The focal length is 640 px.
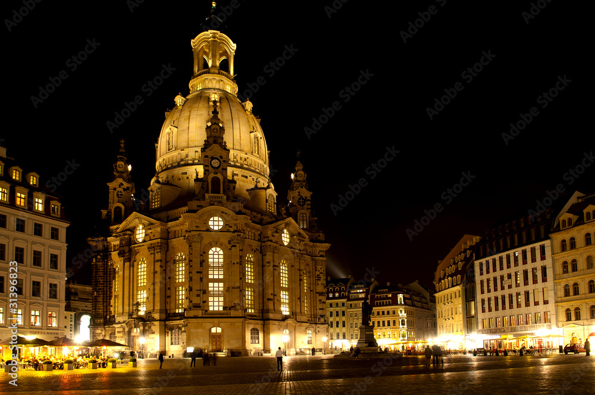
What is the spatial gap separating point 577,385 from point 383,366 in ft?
72.1

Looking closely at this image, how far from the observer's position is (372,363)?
53.4 metres

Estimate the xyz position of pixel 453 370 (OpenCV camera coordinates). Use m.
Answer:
(9.36, 10.40, 38.56)

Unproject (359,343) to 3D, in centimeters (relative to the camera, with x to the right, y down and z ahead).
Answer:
(714, 1695, 7438)

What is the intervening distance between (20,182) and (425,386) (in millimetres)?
53510

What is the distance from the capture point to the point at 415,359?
60469 mm

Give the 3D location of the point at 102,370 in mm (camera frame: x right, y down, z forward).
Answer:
(-15113, 13451, 49719)

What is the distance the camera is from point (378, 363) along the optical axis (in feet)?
172

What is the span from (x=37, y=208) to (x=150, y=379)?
124ft

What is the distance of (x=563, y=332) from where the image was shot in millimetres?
79938

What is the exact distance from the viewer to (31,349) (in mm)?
64312

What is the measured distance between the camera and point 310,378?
113ft

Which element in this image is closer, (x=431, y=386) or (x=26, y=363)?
(x=431, y=386)

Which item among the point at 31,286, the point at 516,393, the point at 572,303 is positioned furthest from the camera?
the point at 572,303

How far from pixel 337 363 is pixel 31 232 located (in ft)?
115

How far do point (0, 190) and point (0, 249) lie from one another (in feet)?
19.1

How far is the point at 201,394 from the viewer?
26.3m

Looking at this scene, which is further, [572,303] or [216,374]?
[572,303]

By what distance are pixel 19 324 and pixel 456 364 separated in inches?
1665

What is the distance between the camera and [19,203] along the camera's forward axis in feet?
215

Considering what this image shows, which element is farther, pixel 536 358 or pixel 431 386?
pixel 536 358

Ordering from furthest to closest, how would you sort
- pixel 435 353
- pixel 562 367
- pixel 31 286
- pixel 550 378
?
1. pixel 31 286
2. pixel 435 353
3. pixel 562 367
4. pixel 550 378

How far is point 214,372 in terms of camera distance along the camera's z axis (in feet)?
151
